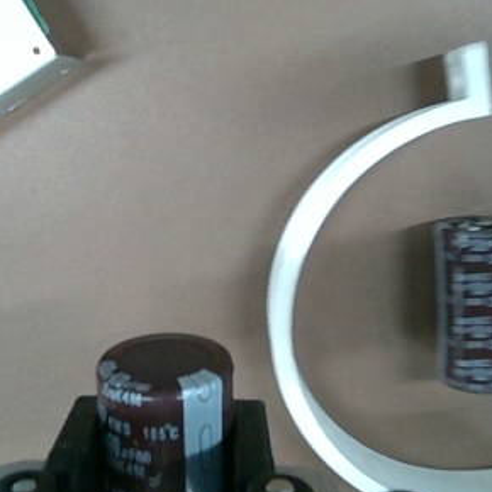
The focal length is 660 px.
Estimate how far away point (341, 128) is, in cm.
25.3
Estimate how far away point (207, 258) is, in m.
0.264
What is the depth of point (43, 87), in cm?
24.9
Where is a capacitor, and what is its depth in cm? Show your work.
Location: (156, 480)
Edge pixels: (106, 458), (228, 458)
Size in pixels = 228 - 106 = 122 px
True size ≈ 2.5 cm
Depth = focal length × true size / size in pixels = 660 × 2.5 / 122 = 13.5 cm
